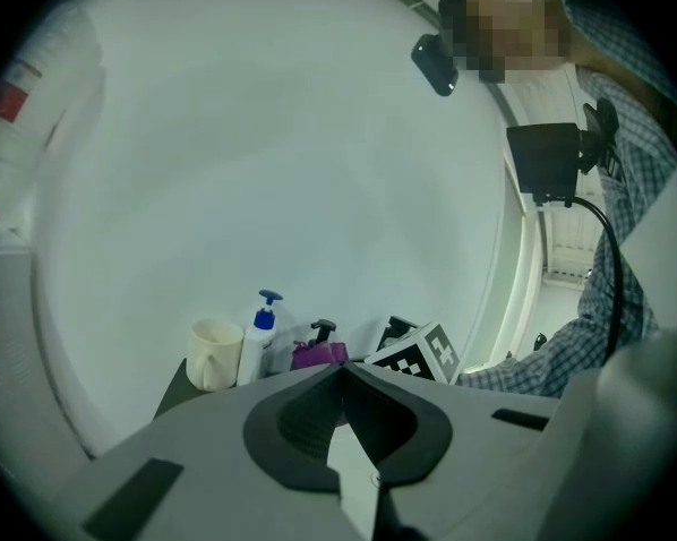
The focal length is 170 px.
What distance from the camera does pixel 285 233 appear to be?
0.995 feet

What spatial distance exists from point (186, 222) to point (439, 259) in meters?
0.651

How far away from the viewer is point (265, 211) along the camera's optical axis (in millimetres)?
282

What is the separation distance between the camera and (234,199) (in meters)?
0.256

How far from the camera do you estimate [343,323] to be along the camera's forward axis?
385 millimetres

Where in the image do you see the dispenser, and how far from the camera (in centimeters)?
[322,328], 31.7 centimeters

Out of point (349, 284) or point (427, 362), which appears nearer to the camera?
point (427, 362)

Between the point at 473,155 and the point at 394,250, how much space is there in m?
0.684

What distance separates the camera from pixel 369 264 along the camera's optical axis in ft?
1.285

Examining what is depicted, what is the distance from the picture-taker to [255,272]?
288 mm

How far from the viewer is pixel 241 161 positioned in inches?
9.80

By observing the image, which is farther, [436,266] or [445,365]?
[436,266]

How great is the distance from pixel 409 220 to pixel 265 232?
35.4 cm

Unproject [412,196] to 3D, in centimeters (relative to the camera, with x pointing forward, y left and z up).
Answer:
(42.6, -20.1, 20.2)

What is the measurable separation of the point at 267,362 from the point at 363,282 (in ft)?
0.912

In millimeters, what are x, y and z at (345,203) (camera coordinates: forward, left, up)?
(346, -16, 142)

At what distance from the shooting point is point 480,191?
2.020 feet
